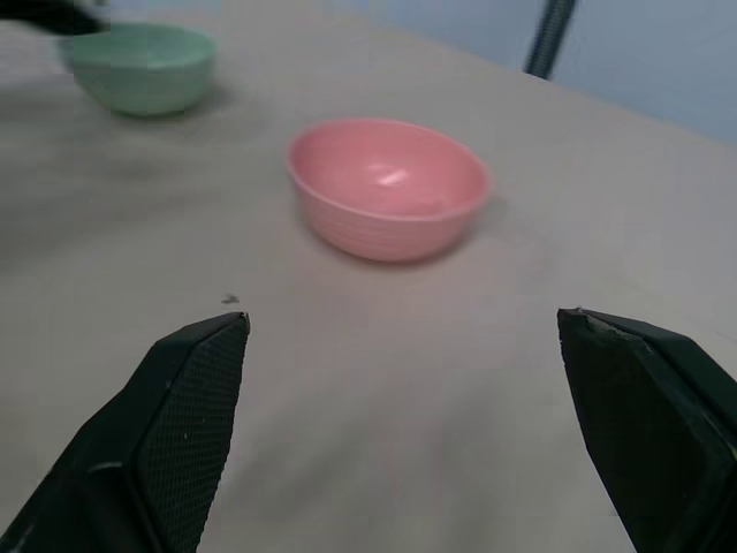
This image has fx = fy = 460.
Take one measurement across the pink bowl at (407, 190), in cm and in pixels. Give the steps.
Real size ≈ 12.3 cm
Edge pixels: (296, 190), (489, 190)
Size in the image = 489 - 296 = 193 px
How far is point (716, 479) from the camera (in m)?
0.06
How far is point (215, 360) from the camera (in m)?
0.08
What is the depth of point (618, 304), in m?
0.30
